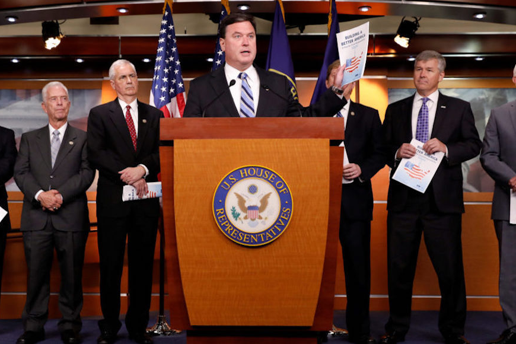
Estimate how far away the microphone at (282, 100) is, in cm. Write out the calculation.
Edges: (256, 108), (303, 108)
True size across the line of sight: about 20.5 cm
Size in the image = 303 - 256 = 47 px
Focal length: about 600 px
Distance = focal length * true size / size in the image = 600 * 20.5 / 47 = 261.7 cm
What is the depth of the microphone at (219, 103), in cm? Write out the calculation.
Edges: (202, 112), (237, 112)
True size across the line of sight: about 15.4 cm
Size in the image = 237 - 202 = 35 px
Distance = focal length * true size / size in the image = 600 * 15.4 / 35 = 264.0 cm
